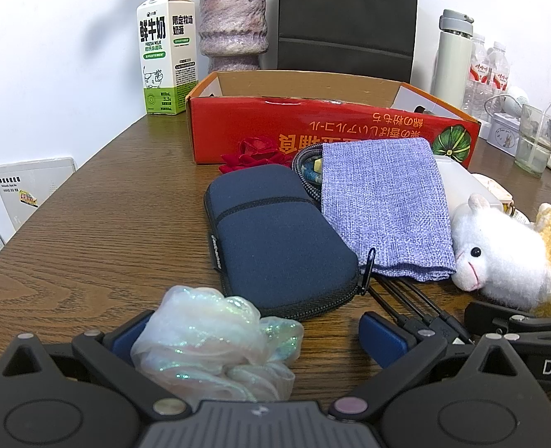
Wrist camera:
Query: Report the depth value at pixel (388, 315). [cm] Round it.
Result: 16 cm
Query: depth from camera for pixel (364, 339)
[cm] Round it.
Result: 13 cm
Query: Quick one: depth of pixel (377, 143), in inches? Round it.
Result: 10 in
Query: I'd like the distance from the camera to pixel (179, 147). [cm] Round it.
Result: 35 cm
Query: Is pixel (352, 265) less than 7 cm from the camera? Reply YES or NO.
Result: NO
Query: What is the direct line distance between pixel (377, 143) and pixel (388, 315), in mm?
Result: 155 mm
